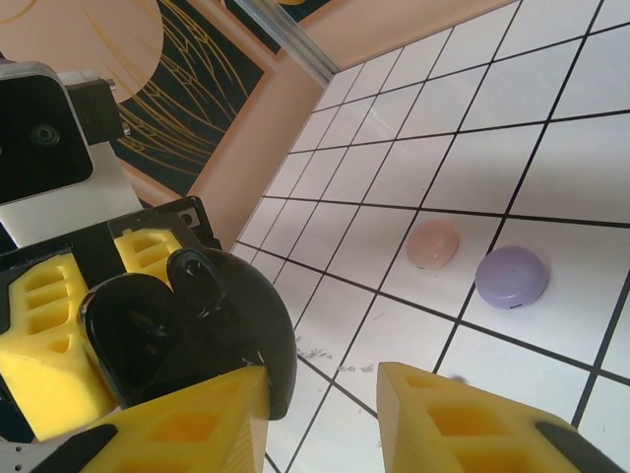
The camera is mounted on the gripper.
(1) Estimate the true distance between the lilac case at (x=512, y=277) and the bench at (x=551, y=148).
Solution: 13.4 cm
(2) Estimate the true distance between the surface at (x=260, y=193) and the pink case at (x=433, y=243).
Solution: 48.4 cm
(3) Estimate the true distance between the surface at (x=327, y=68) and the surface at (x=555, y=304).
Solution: 72.6 cm
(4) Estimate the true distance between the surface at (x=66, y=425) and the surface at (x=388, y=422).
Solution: 8.3 cm
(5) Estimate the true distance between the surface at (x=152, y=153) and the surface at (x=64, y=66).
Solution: 18.4 cm
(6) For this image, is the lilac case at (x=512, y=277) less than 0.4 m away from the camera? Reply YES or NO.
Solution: YES
